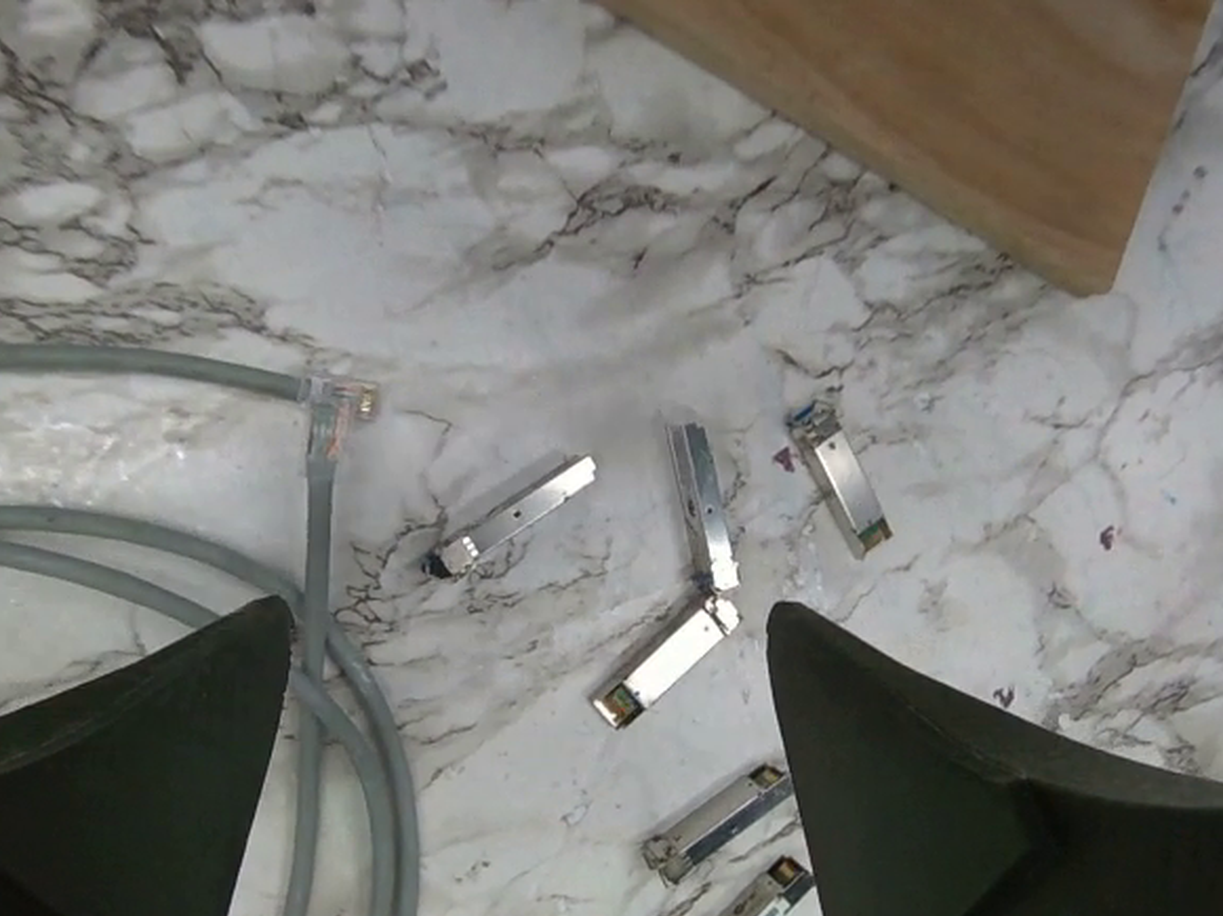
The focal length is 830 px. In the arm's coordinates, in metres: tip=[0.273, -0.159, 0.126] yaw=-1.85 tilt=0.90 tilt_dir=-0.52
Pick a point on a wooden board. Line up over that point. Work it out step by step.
Wooden board: at (1017, 114)
Spot straight below the gripper: (440, 572)
Gap right in the image ≈ 0.207 m
Gap up in the image ≈ 0.160 m
Image right, in the arm's axes = (cos(yaw), sin(yaw)) = (cos(-1.85), sin(-1.85)) = (-0.276, -0.961)
Image up, in the arm's axes = (-sin(yaw), cos(yaw)) = (0.961, -0.276)
Move = gap right * image right + gap up * image up = 0.207 * (-0.276, -0.961) + 0.160 * (0.961, -0.276) = (0.097, -0.243) m
New position = tip + move = (0.273, -0.159) + (0.097, -0.243) = (0.370, -0.402) m
Length of the move = sqrt(0.097^2 + (-0.243)^2) = 0.262 m
Already lined up (within 0.02 m)? 0.262 >= 0.02, so no
